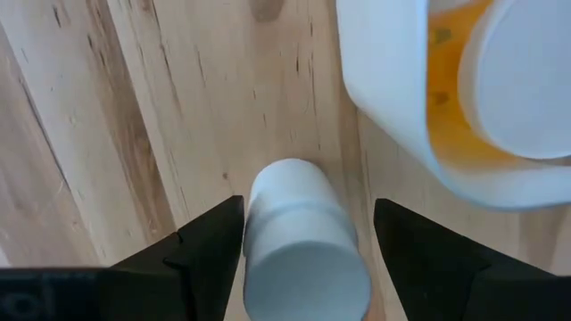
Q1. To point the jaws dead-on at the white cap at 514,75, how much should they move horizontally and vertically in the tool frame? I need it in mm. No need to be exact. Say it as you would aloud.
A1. Right: forty-two millimetres, up: fifty-two millimetres.

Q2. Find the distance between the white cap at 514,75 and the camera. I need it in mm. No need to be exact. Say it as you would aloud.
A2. Sixty-five millimetres.

